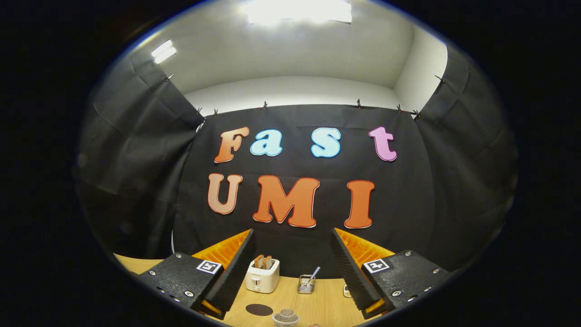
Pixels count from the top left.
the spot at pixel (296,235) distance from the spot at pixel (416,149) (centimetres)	94.8
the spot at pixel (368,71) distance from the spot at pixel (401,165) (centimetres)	199.6
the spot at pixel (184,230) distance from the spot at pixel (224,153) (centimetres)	72.1
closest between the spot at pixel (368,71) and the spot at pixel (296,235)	spot at pixel (296,235)
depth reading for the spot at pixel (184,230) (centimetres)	76.0
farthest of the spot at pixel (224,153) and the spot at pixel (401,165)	spot at pixel (224,153)
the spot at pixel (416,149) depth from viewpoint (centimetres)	72.0
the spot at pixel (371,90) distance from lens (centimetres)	175.8
